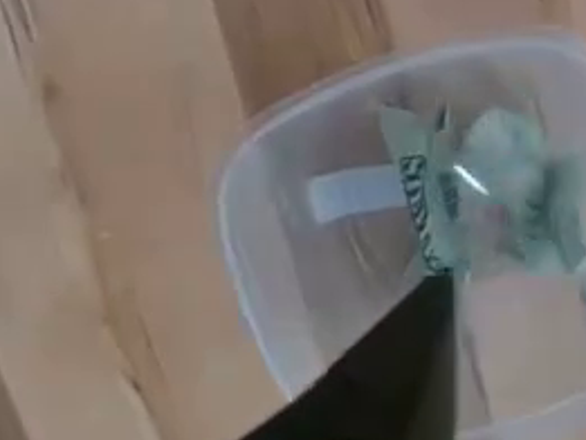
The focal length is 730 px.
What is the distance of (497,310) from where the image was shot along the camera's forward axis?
0.20 metres

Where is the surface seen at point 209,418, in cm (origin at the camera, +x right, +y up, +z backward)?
(-2.2, -5.6, -22.0)

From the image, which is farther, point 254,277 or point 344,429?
point 254,277

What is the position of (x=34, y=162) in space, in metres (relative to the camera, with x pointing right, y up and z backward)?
(-0.064, 0.015, -0.206)

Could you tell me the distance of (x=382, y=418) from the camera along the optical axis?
0.217 ft

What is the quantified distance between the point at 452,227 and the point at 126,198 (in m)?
0.09

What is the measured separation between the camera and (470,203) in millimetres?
187

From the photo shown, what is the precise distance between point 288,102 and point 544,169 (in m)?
0.07

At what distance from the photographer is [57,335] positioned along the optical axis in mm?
220

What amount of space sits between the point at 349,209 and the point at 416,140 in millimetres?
26

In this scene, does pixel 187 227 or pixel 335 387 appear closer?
pixel 335 387

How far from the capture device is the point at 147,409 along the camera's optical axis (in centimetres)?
22.2

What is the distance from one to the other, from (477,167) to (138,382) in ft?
0.37

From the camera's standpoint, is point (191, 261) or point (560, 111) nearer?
point (560, 111)

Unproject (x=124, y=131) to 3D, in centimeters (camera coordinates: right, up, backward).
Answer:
(-4.1, 2.3, -19.9)

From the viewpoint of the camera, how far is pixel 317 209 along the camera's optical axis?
0.646 ft

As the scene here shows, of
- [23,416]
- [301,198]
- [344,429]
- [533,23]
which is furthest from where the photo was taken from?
[23,416]

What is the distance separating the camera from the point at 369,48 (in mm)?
182

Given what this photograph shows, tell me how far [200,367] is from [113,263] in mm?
37

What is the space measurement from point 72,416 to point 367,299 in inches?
3.55

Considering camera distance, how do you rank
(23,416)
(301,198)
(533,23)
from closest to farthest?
1. (533,23)
2. (301,198)
3. (23,416)

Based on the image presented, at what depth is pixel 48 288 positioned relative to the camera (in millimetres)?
216

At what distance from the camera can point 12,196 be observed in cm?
20.9
